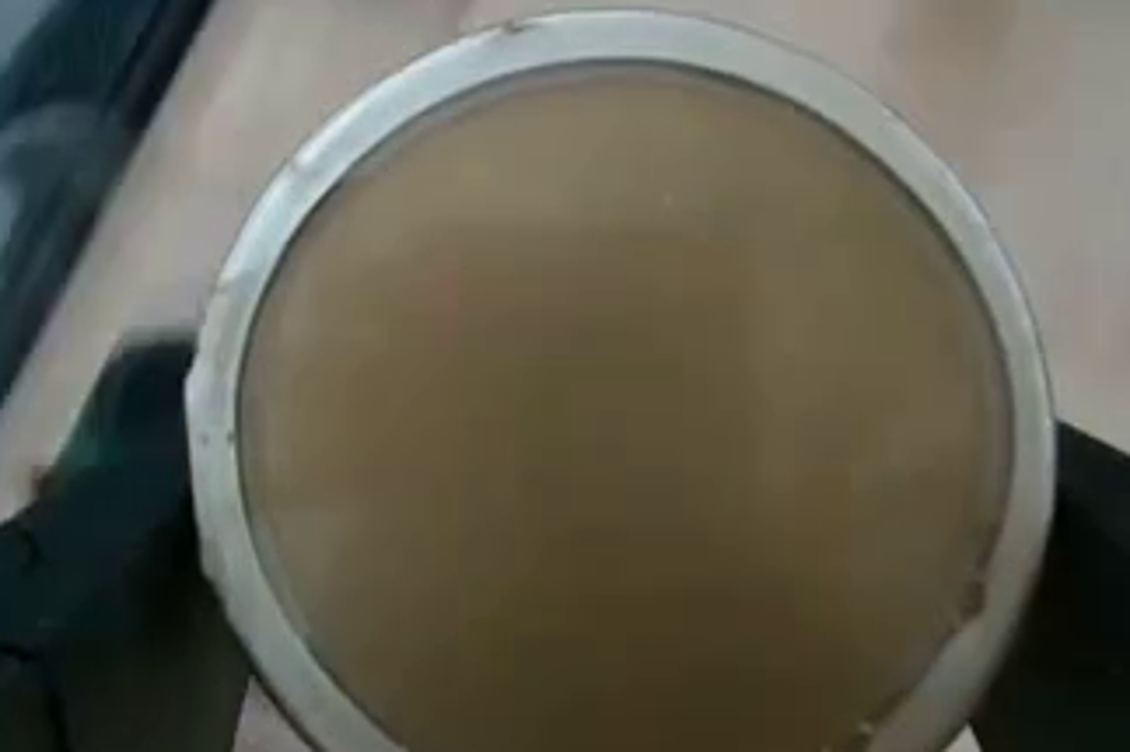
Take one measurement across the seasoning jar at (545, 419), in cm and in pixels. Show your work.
Actual size ≈ 5.9 cm
Edges: (187, 419), (1051, 419)
Apparent size = 1051 - 187 = 864 px
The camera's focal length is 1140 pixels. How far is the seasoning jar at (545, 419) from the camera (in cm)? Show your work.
Depth = focal length × actual size / apparent size = 1140 × 5.9 / 864 = 7.8 cm
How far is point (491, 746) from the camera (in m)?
0.072
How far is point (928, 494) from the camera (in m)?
0.076
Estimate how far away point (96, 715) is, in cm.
6.5
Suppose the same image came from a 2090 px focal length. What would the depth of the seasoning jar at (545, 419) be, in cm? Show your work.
Depth = focal length × actual size / apparent size = 2090 × 5.9 / 864 = 14.3 cm
